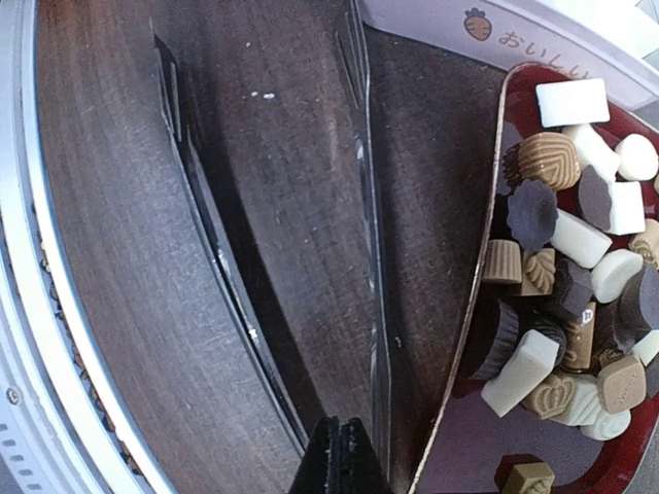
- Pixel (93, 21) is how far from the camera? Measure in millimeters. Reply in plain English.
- The depth of pixel (93, 21) is 143 millimetres.
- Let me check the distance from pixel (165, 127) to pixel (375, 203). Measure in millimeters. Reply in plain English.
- Pixel (165, 127) and pixel (375, 203) are 104 millimetres apart.
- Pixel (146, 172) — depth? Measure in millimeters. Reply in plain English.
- The z-distance from the camera to pixel (146, 172) is 143 millimetres.
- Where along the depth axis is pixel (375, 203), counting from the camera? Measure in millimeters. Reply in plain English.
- Pixel (375, 203) has a depth from the camera of 149 millimetres.
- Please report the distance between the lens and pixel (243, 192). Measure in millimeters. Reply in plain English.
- Along the camera's viewing axis, pixel (243, 192) is 146 millimetres out.
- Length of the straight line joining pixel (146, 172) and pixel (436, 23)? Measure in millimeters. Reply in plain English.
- The distance separating pixel (146, 172) and pixel (436, 23) is roughly 151 millimetres.
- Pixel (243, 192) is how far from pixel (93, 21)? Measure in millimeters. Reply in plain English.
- Going straight from pixel (93, 21) to pixel (243, 192) covers 152 millimetres.
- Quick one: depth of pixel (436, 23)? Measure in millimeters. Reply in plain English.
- From the viewpoint of this photo, pixel (436, 23) is 135 millimetres away.
